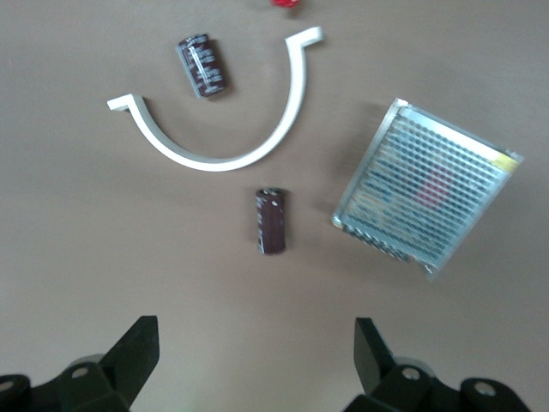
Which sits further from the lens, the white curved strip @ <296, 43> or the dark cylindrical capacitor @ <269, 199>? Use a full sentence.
Comparing the white curved strip @ <296, 43> and the dark cylindrical capacitor @ <269, 199>, the more distant object is the dark cylindrical capacitor.
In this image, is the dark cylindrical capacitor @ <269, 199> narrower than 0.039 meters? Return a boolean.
true
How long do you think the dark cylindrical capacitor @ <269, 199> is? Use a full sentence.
The estimated length of the dark cylindrical capacitor @ <269, 199> is 6 centimeters.
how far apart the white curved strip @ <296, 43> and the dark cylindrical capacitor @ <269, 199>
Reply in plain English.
Straight-line distance, the white curved strip @ <296, 43> to the dark cylindrical capacitor @ <269, 199>: 14 centimeters.
